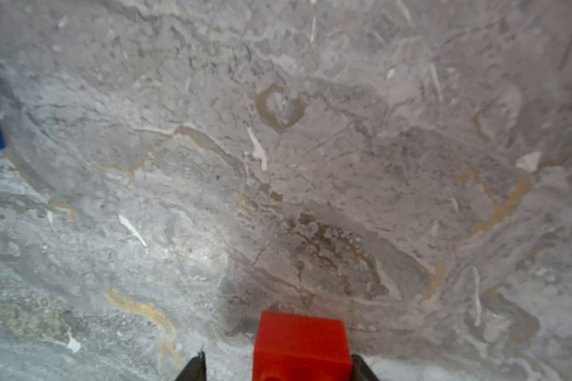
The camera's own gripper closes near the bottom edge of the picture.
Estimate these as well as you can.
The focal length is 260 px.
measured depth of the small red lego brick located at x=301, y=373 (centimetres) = 8.5
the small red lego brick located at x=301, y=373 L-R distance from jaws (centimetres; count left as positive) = -0.7
